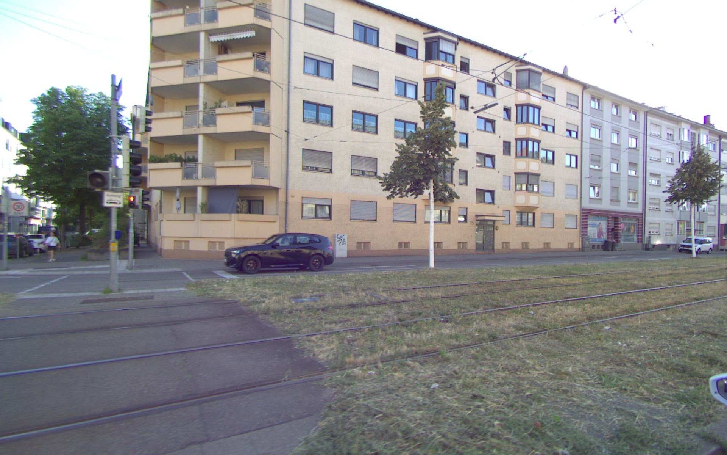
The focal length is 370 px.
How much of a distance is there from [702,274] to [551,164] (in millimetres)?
22302

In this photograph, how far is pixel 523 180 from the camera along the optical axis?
31.2 metres

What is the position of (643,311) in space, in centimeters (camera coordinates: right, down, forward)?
(515, 144, 691)

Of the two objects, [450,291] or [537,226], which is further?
[537,226]

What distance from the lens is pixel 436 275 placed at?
1193cm

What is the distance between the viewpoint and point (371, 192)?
24.5m

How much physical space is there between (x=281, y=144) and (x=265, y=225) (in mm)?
4561

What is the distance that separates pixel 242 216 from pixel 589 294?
1669 cm

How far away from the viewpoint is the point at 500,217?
30760 millimetres

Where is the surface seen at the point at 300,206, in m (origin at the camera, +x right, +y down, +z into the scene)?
(-3.94, -1.33, 22.12)

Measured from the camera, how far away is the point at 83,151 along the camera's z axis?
107ft

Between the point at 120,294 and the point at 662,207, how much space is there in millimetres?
55160

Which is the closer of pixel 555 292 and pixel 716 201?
pixel 555 292

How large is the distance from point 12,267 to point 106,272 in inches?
193

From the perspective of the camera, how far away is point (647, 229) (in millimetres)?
43545

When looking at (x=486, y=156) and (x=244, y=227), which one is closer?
(x=244, y=227)

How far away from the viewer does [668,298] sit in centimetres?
839

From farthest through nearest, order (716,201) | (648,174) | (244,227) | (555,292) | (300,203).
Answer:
(716,201) → (648,174) → (300,203) → (244,227) → (555,292)

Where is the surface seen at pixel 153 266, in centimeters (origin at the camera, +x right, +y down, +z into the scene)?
(-926, 151, 1619)

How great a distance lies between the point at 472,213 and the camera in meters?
29.2

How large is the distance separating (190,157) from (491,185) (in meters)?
22.1

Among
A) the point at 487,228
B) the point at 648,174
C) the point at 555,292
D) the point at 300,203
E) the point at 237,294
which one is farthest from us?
the point at 648,174

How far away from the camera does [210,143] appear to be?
846 inches
